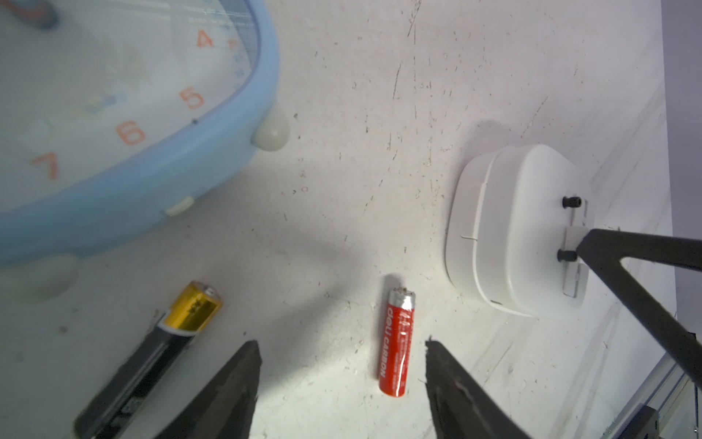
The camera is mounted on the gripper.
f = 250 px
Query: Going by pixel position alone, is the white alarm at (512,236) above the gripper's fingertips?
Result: yep
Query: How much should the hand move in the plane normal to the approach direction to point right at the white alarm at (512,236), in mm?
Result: 82 mm right, then 25 mm up
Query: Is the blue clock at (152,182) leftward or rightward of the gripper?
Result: left
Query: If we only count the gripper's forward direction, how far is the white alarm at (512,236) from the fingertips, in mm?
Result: about 42 mm
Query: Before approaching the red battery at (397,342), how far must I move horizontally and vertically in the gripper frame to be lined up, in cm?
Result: 2.7 cm right, then 2.4 cm down
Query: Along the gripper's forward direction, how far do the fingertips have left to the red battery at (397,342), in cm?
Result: about 2.4 cm
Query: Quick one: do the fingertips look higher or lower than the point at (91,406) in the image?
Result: higher
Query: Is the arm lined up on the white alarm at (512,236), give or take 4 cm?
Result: nope
